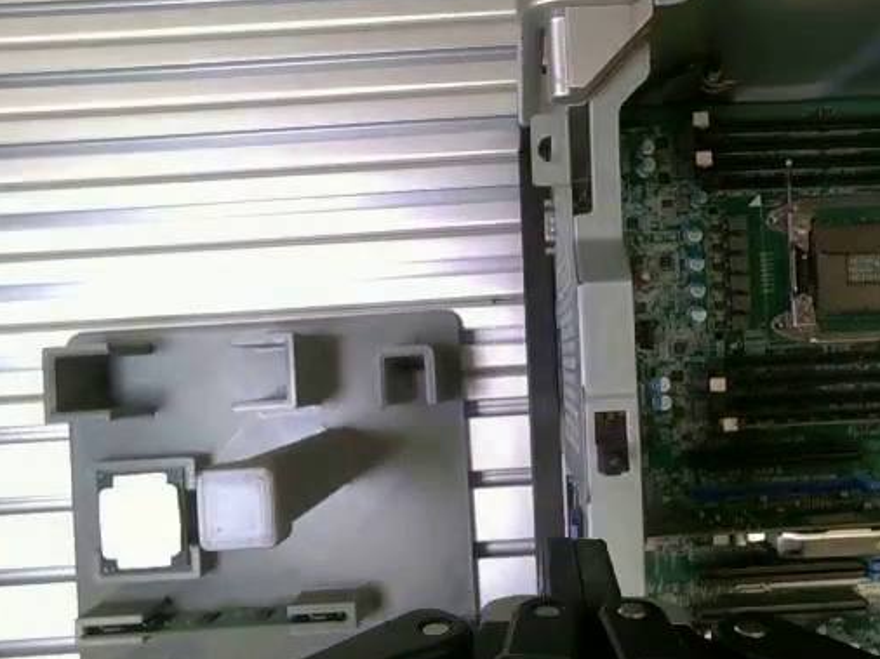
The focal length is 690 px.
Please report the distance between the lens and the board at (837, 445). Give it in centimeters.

36 centimeters

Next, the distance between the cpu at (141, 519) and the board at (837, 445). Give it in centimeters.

37 centimeters

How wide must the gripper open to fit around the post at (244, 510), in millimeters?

27 millimeters

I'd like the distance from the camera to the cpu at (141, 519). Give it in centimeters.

35 centimeters

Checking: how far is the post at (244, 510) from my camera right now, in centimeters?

23 centimeters

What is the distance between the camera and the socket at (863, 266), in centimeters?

36 centimeters

